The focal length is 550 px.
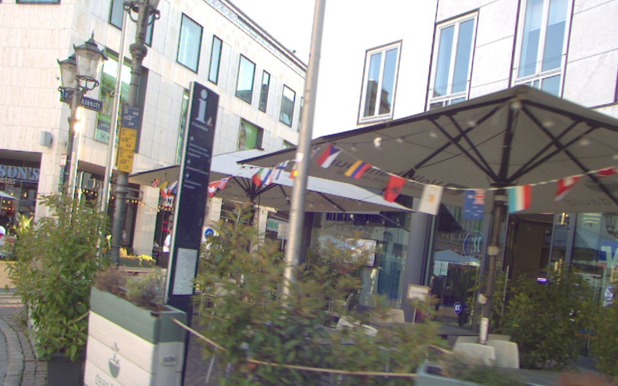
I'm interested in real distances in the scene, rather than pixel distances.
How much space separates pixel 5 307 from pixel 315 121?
758 cm

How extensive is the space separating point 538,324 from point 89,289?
16.2 ft

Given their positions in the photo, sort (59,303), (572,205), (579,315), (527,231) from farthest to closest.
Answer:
(527,231), (572,205), (579,315), (59,303)

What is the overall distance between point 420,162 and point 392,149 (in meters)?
0.57

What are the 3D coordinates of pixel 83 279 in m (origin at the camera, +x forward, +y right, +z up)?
(4.84, -2.03, -0.75)

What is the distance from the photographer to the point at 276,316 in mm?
3258

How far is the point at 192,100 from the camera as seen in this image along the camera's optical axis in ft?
16.5

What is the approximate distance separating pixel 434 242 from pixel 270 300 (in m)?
10.7

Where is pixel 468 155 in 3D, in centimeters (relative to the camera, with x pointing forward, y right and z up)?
(596, 171, 38)

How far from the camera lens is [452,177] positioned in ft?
24.5

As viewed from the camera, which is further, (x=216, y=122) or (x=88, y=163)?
(x=88, y=163)

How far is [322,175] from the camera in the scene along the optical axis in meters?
7.26

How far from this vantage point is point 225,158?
8810 millimetres

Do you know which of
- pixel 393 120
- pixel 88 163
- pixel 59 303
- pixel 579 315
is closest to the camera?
pixel 393 120

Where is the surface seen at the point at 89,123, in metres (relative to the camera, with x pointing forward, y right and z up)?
(24.01, -9.48, 2.84)

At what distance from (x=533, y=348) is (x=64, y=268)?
554cm

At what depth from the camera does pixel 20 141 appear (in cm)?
2317

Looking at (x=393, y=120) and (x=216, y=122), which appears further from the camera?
(x=216, y=122)

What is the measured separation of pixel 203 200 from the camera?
5.22 m

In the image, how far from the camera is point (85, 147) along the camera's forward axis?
23813mm

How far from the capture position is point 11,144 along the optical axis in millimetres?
23244

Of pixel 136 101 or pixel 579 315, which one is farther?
pixel 579 315

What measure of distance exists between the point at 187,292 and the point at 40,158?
75.3ft
